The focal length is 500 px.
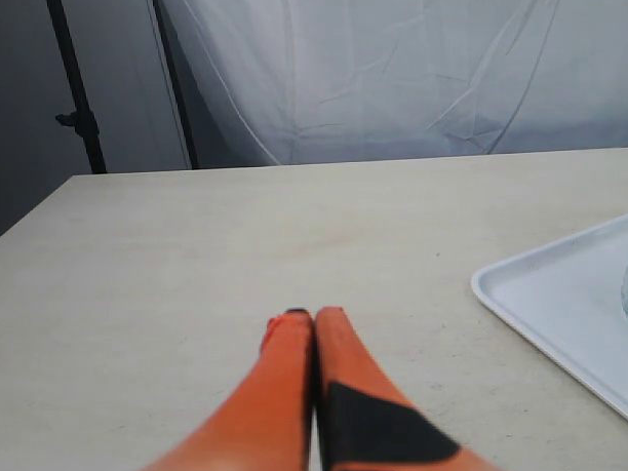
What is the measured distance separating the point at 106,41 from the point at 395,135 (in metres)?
0.588

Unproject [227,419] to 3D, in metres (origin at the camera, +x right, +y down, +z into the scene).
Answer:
(-0.012, 0.026, 0.074)

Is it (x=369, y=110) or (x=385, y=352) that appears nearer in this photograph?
(x=385, y=352)

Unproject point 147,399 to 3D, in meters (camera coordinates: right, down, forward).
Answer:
(-0.121, 0.119, 0.373)

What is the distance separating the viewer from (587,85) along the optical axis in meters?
0.735

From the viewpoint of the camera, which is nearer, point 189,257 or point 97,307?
point 97,307

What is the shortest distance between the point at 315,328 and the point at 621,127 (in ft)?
2.694

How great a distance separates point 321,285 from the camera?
0.474m

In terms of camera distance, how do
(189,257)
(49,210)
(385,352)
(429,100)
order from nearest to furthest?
(385,352) → (189,257) → (49,210) → (429,100)

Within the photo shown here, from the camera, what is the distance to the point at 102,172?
33.01 inches

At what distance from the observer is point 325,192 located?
2.125ft

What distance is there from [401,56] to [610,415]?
543mm

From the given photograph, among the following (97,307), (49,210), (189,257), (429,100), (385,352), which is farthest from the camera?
(429,100)

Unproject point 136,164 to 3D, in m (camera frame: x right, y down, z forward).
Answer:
(-0.382, -0.153, 1.084)

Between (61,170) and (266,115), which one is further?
(61,170)

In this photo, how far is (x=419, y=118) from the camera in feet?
2.526

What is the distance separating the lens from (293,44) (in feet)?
2.380

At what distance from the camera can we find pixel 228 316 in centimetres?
44.5

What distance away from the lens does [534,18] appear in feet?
2.267

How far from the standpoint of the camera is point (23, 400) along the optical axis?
14.95 inches

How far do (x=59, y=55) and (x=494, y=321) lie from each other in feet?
3.169

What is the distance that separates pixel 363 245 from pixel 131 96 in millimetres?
690

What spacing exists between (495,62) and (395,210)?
30.5 centimetres
